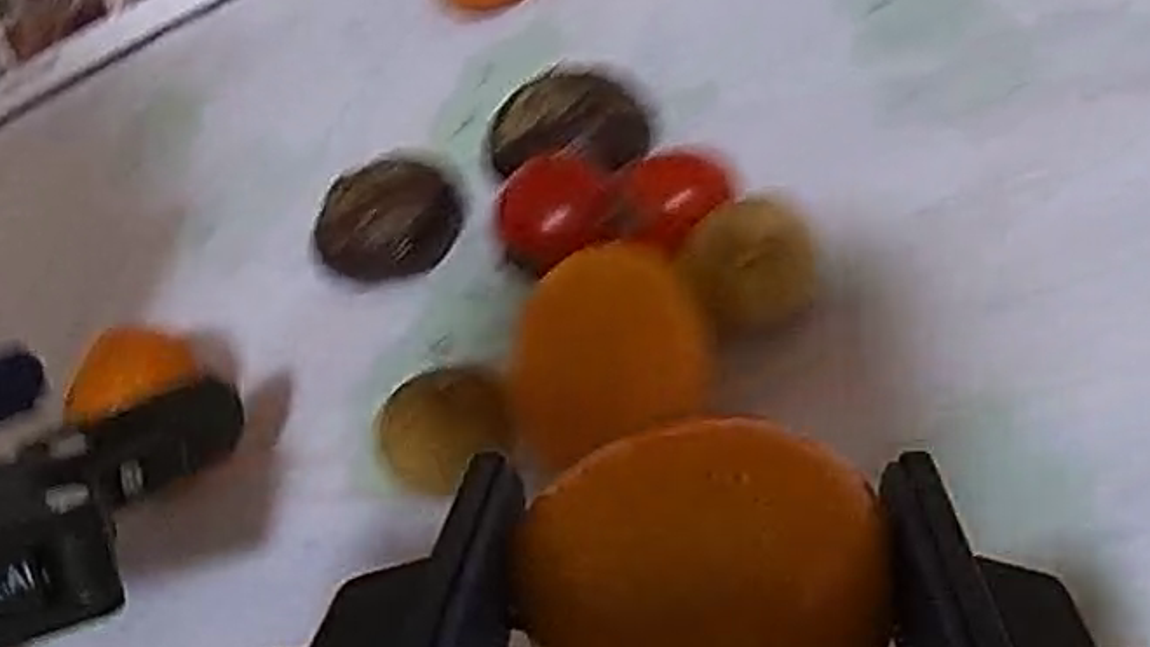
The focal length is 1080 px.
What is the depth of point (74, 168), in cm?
37.6
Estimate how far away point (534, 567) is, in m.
0.108
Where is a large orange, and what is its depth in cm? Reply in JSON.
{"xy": [701, 586], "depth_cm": 10.2}
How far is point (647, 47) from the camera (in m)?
0.311
